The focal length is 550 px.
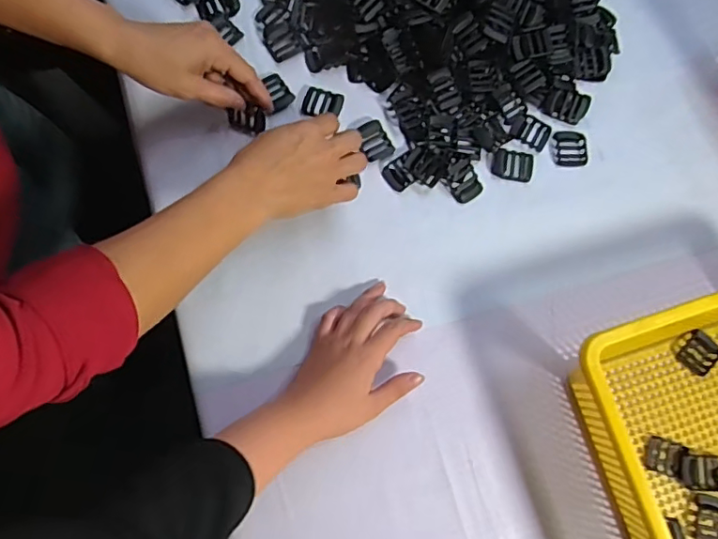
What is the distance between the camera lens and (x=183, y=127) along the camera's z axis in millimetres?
525

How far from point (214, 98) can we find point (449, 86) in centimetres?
21.8

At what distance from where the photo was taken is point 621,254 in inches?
20.52

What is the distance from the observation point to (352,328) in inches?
18.11

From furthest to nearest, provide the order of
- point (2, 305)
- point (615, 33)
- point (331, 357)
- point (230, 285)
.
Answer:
point (615, 33) > point (230, 285) > point (331, 357) > point (2, 305)

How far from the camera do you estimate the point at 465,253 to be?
513 mm

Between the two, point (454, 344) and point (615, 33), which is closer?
point (454, 344)

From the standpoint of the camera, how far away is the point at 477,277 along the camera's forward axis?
50.7 cm

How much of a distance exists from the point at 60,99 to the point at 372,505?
1.173 metres

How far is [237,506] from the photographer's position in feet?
1.150

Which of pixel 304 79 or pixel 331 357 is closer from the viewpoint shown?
pixel 331 357

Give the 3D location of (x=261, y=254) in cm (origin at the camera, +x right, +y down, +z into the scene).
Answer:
(-8.8, -1.4, 49.8)

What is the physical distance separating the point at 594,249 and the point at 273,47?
366mm

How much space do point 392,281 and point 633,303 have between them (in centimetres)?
22.0

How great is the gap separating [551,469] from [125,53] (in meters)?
0.487

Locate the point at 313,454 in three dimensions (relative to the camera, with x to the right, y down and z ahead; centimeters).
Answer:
(-3.8, 15.5, 46.3)

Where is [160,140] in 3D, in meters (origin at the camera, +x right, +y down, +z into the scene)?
(-0.185, -0.120, 0.516)

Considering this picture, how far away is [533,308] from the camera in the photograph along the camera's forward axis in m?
0.503

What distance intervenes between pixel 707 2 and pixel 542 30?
182 millimetres

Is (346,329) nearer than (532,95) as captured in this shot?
Yes

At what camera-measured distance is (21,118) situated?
52.9cm

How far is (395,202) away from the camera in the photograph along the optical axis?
520 mm

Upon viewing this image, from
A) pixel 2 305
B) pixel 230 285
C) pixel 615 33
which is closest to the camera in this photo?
pixel 2 305
